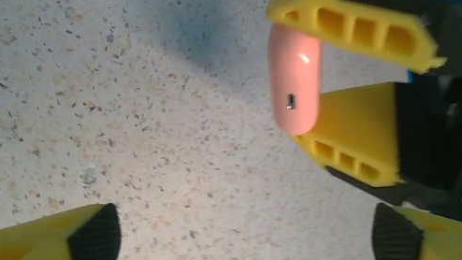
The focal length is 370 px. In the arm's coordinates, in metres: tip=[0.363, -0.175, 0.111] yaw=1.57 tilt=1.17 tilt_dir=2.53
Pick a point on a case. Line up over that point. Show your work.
Case: at (295, 80)
Spot straight below the gripper: (52, 226)
Gap right in the image ≈ 0.040 m
Gap up in the image ≈ 0.056 m
Image right, in the arm's axes = (cos(yaw), sin(yaw)) = (cos(1.57), sin(1.57)) = (0.001, 1.000)
Image up, in the arm's axes = (-sin(yaw), cos(yaw)) = (-1.000, 0.001)
Move = gap right · image right + gap up · image up = 0.040 · (0.001, 1.000) + 0.056 · (-1.000, 0.001) = (-0.056, 0.040) m
New position = tip + move = (0.363, -0.175) + (-0.056, 0.040) = (0.307, -0.135) m
Length of the move = √((-0.056)² + 0.040²) = 0.069 m
Lined up before moving (within 0.02 m)? 0.069 ≥ 0.02, so no
